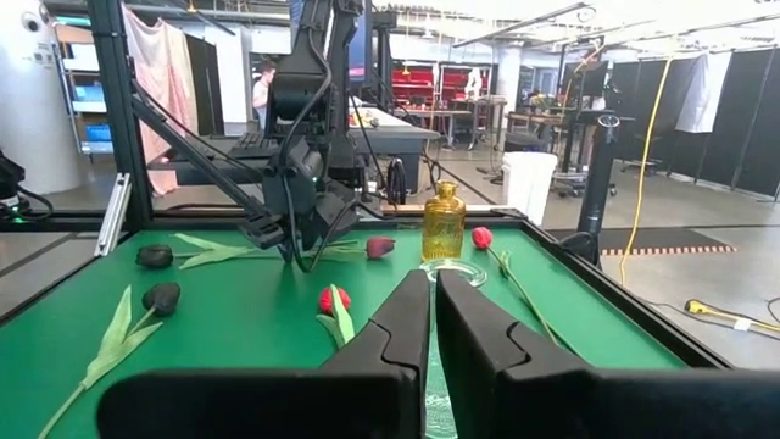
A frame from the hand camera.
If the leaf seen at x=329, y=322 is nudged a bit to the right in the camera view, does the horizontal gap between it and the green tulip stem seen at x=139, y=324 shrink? No
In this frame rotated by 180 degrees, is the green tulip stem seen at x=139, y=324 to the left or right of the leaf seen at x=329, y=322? Right
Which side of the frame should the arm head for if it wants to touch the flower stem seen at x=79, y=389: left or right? Left
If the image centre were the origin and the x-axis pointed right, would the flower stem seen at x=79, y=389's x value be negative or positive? Negative
